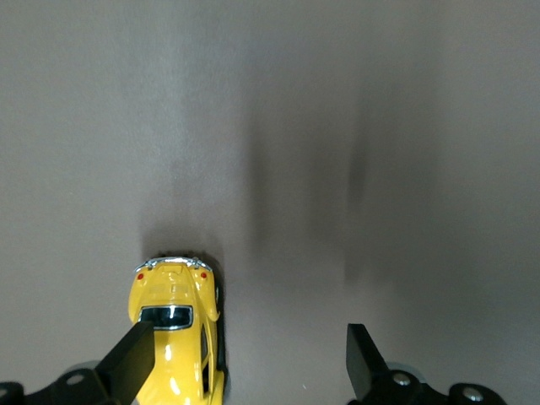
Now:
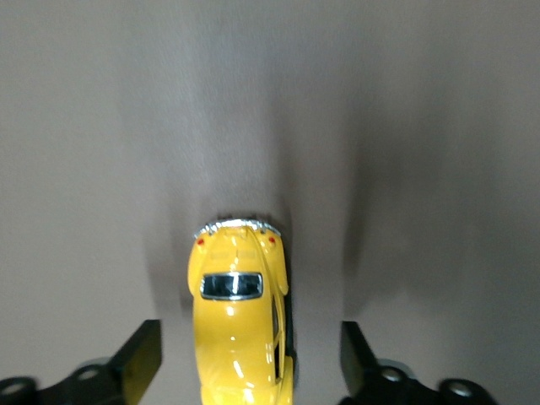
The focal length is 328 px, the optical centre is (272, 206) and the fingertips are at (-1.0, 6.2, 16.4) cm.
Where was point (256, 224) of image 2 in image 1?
[190, 261]
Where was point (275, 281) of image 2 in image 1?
[205, 311]
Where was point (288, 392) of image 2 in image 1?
[218, 403]
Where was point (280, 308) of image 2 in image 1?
[209, 333]
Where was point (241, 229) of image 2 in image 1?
[177, 265]
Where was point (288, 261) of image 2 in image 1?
[219, 289]
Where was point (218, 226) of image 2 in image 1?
[157, 262]
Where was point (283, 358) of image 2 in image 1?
[213, 374]
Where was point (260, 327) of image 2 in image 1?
[190, 352]
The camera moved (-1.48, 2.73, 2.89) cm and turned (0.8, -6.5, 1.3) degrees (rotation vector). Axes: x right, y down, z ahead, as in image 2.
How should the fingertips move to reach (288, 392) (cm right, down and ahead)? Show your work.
In image 1: (218, 403)
Lens distortion: small
Without the rotation = (218, 403) rotated by (-0.8, 6.5, -1.3) degrees = (260, 408)
Parallax in x = 260 − 288 = -28 px
Pixels from centre = 260 − 272 = -12 px
Depth = (focal length × move right − pixels from centre × move ahead) / parallax = (328 × (-1.48) − (-12) × 2.89) / (-28) = (-485.44 − (-34.68)) / (-28) = -450.76 / (-28) = 16.1 cm
Right of the camera = (x − centre x) × depth / focal length = (288 − 272) × 16.1 / 328 = 0.8 cm
Down from the camera = (y − centre y) × depth / focal length = (392 − 206) × 16.1 / 328 = 9.1 cm
Offset = (right, down, depth) − fingertips = (0.8, 9.1, 16.1) − (-1.0, 6.2, 16.4) = (1.8, 2.9, -0.3) cm
Is that point where the fingertips would close? no
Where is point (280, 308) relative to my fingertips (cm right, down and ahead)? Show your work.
In image 1: (209, 333)
Lens distortion: small
Without the rotation = (209, 333) rotated by (-0.8, 6.5, -1.3) degrees = (250, 337)
Parallax in x = 250 − 280 = -30 px
Pixels from centre = 250 − 272 = -22 px
Depth = (focal length × move right − pixels from centre × move ahead) / parallax = (328 × (-1.48) − (-22) × 2.89) / (-30) = (-485.44 − (-63.58)) / (-30) = -421.86 / (-30) = 14.1 cm
Right of the camera = (x − centre x) × depth / focal length = (280 − 272) × 14.1 / 328 = 0.3 cm
Down from the camera = (y − centre y) × depth / focal length = (308 − 206) × 14.1 / 328 = 4.4 cm
Offset = (right, down, depth) − fingertips = (0.3, 4.4, 14.1) − (-1.0, 6.2, 16.4) = (1.3, -1.8, -2.3) cm
Is that point where the fingertips would close? no
